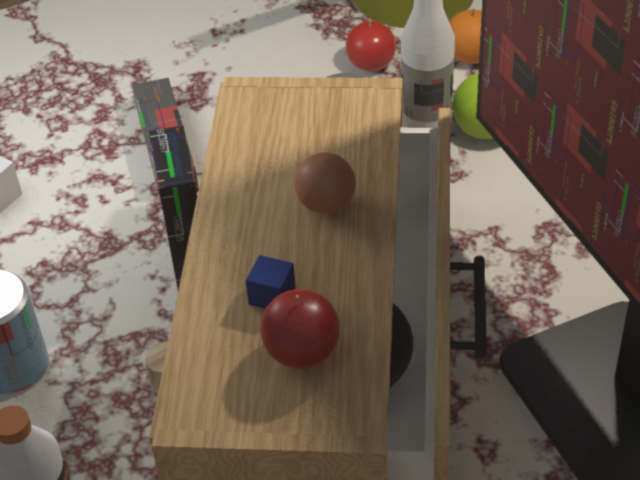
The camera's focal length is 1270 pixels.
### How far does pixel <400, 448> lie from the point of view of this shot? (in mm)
1178 mm

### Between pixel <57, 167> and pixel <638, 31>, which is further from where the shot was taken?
Pixel <57, 167>

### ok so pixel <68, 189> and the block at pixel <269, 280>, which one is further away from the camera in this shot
Pixel <68, 189>

